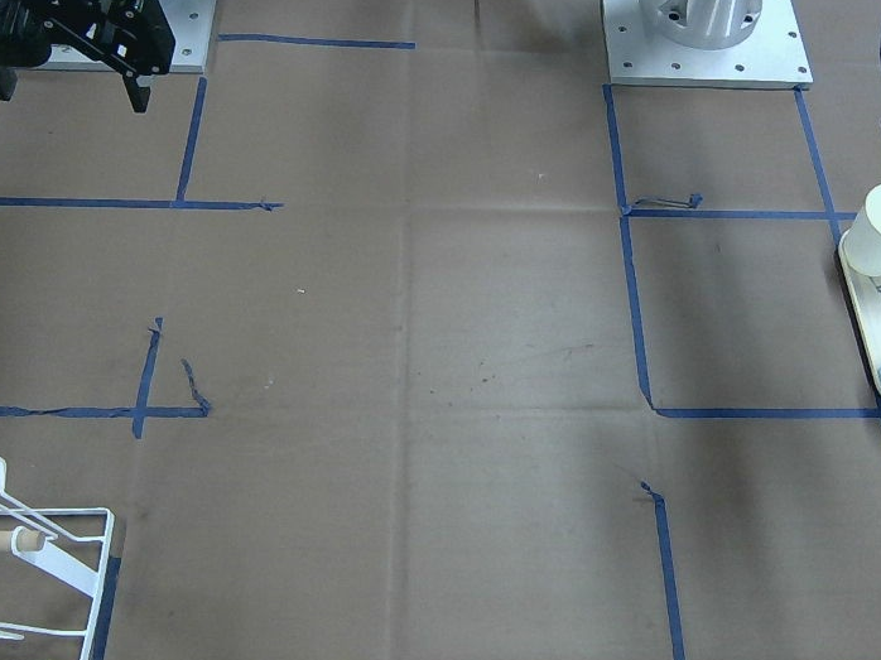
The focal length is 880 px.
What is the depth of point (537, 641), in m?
0.75
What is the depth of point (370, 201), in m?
0.98
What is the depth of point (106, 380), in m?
0.86
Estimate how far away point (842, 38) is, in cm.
114.2
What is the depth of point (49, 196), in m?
0.95
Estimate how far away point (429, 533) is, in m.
0.80
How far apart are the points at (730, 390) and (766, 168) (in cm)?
29.4
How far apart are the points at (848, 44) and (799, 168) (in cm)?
22.9
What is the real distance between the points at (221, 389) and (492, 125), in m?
0.43
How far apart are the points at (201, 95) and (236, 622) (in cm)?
59.9
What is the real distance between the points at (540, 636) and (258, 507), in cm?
27.7
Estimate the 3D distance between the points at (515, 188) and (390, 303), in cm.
20.2
